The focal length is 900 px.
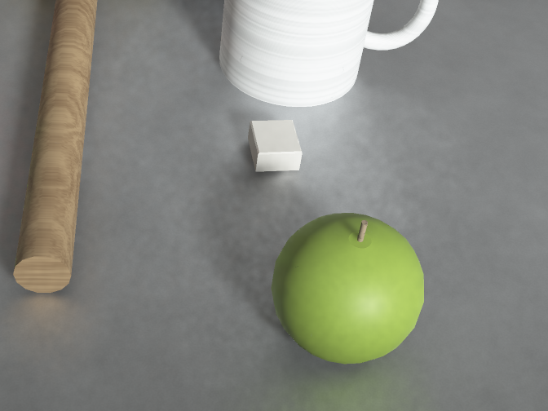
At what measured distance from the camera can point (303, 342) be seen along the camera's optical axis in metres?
0.369

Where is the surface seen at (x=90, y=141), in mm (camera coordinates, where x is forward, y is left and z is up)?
(475, 98, 34)

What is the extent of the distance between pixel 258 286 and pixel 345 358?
0.218 feet

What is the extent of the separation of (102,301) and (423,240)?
0.162 m

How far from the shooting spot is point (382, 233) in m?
0.368

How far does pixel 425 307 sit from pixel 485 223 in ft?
0.229

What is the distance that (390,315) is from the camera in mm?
356

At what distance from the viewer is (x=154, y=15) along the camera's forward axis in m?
0.566

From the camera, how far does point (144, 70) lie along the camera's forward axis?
1.720ft

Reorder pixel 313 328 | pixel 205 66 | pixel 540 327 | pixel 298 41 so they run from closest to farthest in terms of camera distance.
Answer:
1. pixel 313 328
2. pixel 540 327
3. pixel 298 41
4. pixel 205 66

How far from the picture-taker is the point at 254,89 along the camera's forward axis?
514mm

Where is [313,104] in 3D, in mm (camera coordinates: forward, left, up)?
(517, -23, 58)

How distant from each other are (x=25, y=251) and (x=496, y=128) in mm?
281

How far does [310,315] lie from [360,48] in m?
0.209

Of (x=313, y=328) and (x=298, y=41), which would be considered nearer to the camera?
(x=313, y=328)

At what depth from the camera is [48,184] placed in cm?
41.2

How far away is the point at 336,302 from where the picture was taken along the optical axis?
1.155 feet

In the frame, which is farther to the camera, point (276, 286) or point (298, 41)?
point (298, 41)

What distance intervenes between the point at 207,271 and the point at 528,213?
175 millimetres

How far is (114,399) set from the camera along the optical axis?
365 millimetres

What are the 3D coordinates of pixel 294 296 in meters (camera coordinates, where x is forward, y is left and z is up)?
(0.361, -0.008, -0.037)

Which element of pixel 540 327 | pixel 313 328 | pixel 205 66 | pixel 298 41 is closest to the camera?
pixel 313 328
